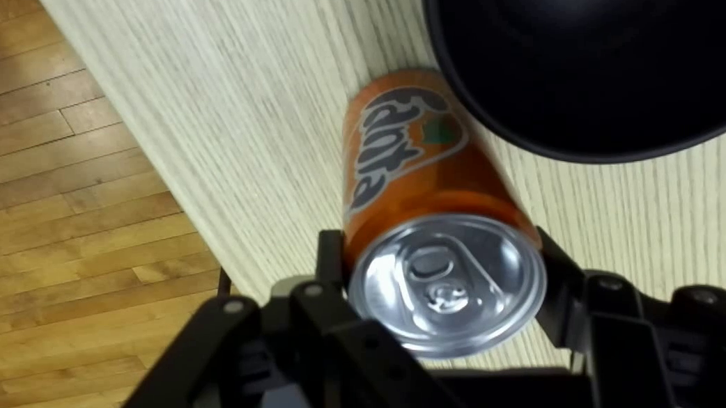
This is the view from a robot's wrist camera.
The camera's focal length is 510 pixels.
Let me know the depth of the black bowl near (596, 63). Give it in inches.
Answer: 7.4 inches
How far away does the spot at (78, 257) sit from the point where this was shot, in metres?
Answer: 1.198 metres
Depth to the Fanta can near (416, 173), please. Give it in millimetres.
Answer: 144 millimetres
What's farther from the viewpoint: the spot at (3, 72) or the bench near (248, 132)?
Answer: the spot at (3, 72)
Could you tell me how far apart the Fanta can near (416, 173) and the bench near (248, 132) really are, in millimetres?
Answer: 108 millimetres
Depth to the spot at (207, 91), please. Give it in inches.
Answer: 8.4 inches
